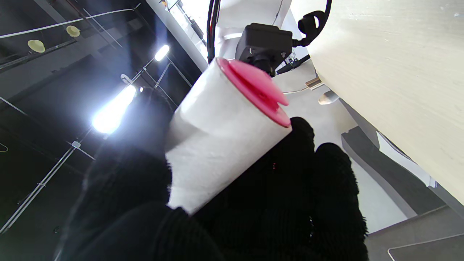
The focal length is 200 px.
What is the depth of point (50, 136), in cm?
233.7
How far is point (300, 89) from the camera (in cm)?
92.7
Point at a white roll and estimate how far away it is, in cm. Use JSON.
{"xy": [223, 134], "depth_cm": 8.2}
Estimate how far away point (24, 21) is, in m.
2.549
